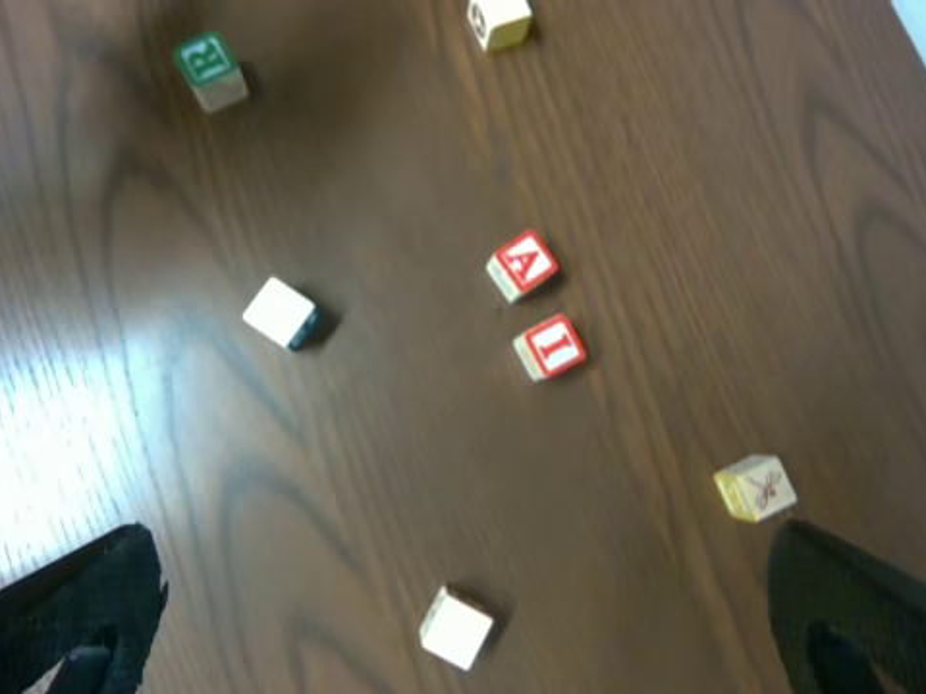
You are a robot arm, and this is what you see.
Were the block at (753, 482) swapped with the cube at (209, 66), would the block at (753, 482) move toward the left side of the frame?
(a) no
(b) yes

(b) yes

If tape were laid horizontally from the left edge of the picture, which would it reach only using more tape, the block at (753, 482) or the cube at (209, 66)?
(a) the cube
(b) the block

(b) the block

